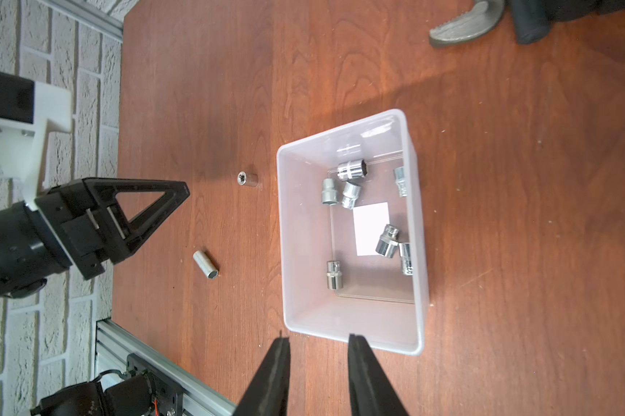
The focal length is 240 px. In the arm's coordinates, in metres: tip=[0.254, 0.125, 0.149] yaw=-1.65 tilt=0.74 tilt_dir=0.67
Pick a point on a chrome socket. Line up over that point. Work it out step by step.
Chrome socket: pixel (386, 246)
Spot straight below the gripper: (407, 283)
Gap right in the picture ≈ -0.015 m
Gap up in the picture ≈ 0.030 m
Picture right, in the arm's axes = (cos(yaw), sin(yaw)) = (cos(-1.65), sin(-1.65)) = (-0.079, -0.997)
Picture up, in the arm's axes = (-sin(yaw), cos(yaw)) = (0.997, -0.079)
Move = gap right × picture right + gap up × picture up = -0.015 × (-0.079, -0.997) + 0.030 × (0.997, -0.079) = (0.031, 0.013) m
Goal = tip + move = (0.254, 0.125) + (0.031, 0.013) = (0.285, 0.138) m
Distance to move = √(0.031² + 0.013²) = 0.034 m
Lined up to begin with (within 0.02 m)? 0.034 ≥ 0.02, so no
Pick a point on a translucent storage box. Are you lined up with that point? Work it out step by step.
Translucent storage box: pixel (377, 308)
Spot straight below the gripper: (407, 283)
Gap right in the picture ≈ -0.022 m
Gap up in the picture ≈ -0.021 m
Picture right, in the arm's axes = (cos(yaw), sin(yaw)) = (cos(-1.65), sin(-1.65)) = (-0.079, -0.997)
Picture up, in the arm's axes = (-sin(yaw), cos(yaw)) = (0.997, -0.079)
Move = gap right × picture right + gap up × picture up = -0.022 × (-0.079, -0.997) + (-0.021) × (0.997, -0.079) = (-0.019, 0.024) m
Goal = tip + move = (0.254, 0.125) + (-0.019, 0.024) = (0.235, 0.149) m
Distance to move = √((-0.019)² + 0.024²) = 0.031 m
Lined up (within 0.02 m)? 0.031 ≥ 0.02, so no
